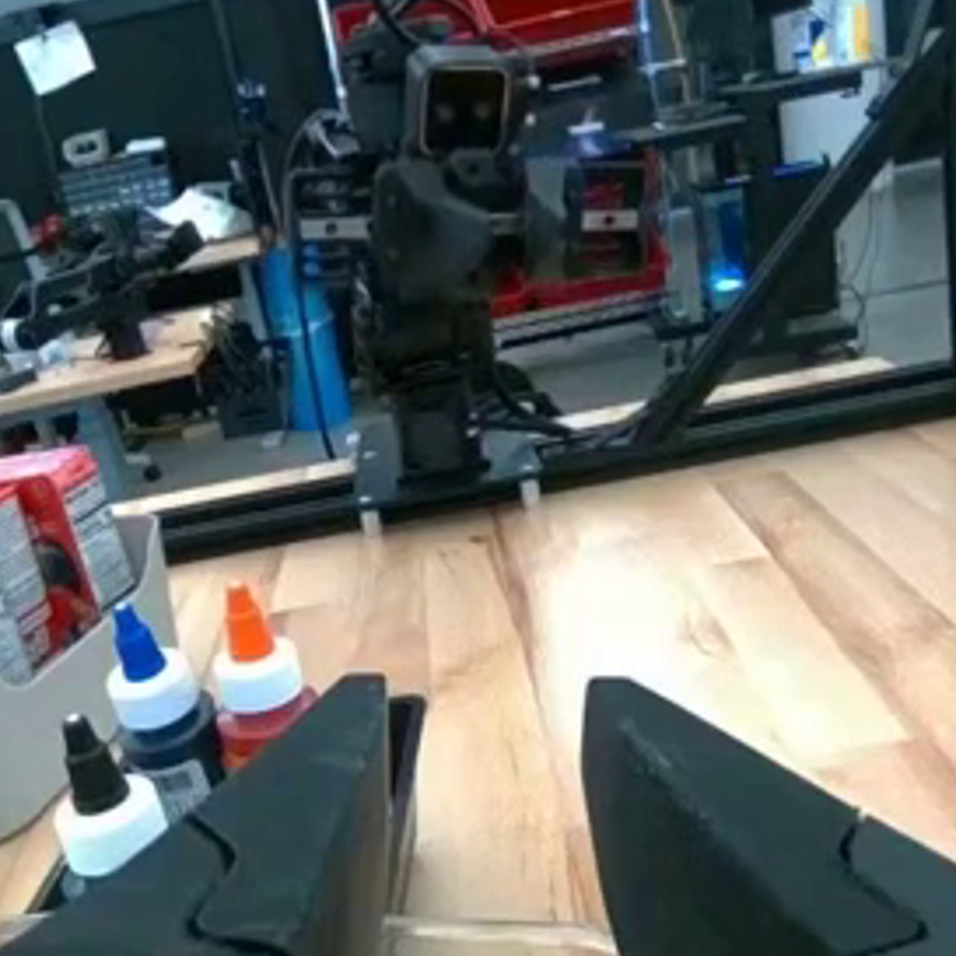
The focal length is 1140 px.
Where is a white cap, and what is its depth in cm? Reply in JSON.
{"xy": [257, 684], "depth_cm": 36.1}
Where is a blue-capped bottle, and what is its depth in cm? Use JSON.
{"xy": [173, 740], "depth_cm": 37.1}
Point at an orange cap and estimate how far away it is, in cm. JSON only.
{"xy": [243, 614], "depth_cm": 36.4}
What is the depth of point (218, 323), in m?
2.466
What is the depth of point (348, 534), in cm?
77.2
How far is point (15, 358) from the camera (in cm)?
223.0
